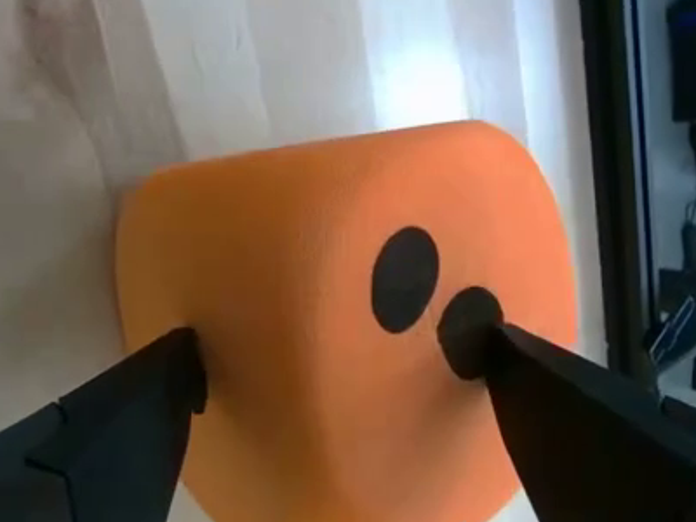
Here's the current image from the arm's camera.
How far do you reckon point (x=167, y=54) is from point (x=308, y=428) in millimetres?
Measured in 3D, the distance from point (x=167, y=54) to point (x=308, y=428) is 106 mm.
Determine whether point (x=167, y=54) is positioned farther from the camera than point (x=329, y=192).
yes
Find the distance between point (x=270, y=190) and the camera. (Unit: millimetres)
Measured from the camera, point (x=270, y=190) is 91 mm away.
For this image, is the camera closer to point (x=420, y=84) or not, when compared with point (x=232, y=173)?
no
What's the straight distance from point (x=232, y=173) over to point (x=329, y=192) in millimetres?
The 3D distance between point (x=232, y=173) and point (x=329, y=192) comes to 26 mm.
What's the depth of point (x=345, y=187) in this frame in millimetres?
Seen from the camera, point (x=345, y=187) lies at a depth of 87 mm.
